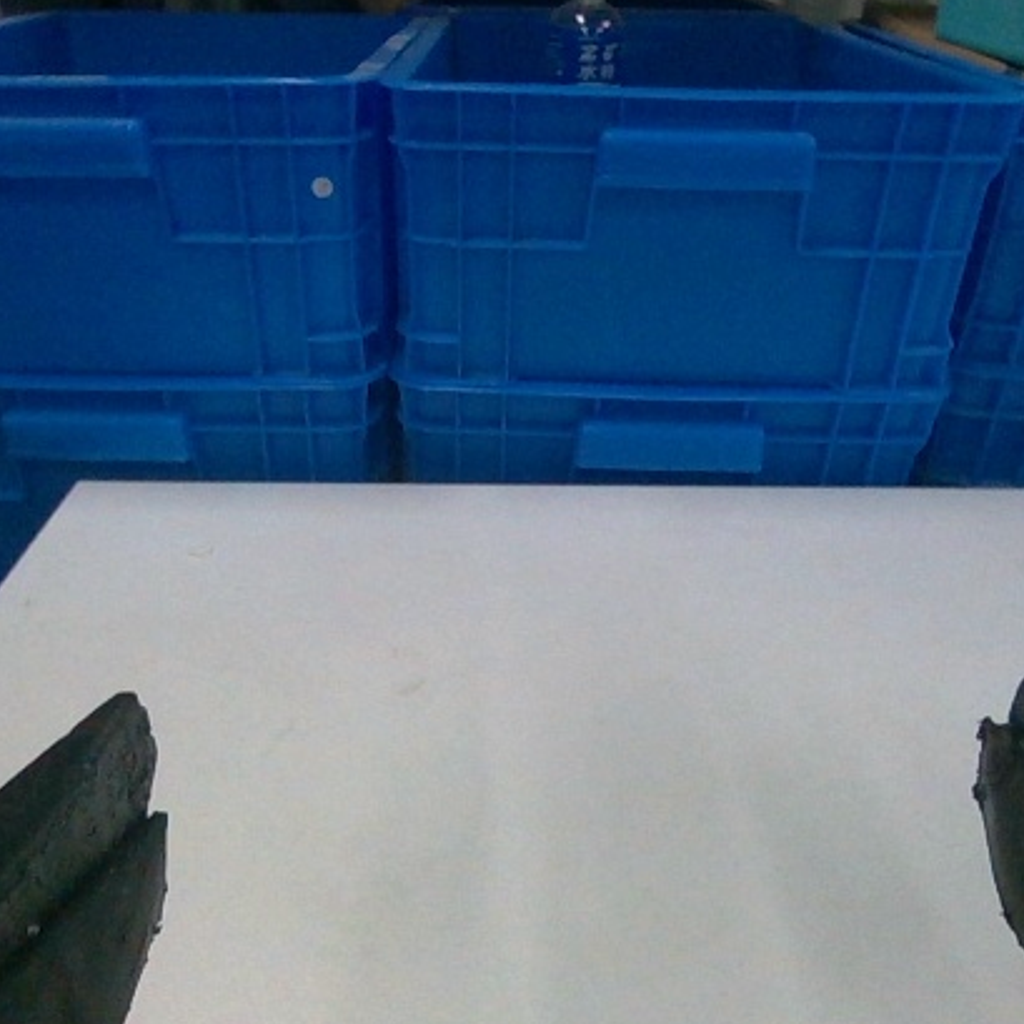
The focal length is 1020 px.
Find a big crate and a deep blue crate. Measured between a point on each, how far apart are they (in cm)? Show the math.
Big crate: at (103, 194), depth: about 50.0 cm
Deep blue crate: at (494, 431), depth: about 57.8 cm
Offset across the image: about 22.4 cm
Depth offset = 57.8 - 50.0 = 7.8 cm
Straight-line distance = sqrt(offset across the image^2 + depth offset^2) = sqrt(22.4^2 + 7.8^2) = 23.7 cm
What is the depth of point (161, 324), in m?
0.539
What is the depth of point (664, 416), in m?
0.570
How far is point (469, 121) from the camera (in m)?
0.490
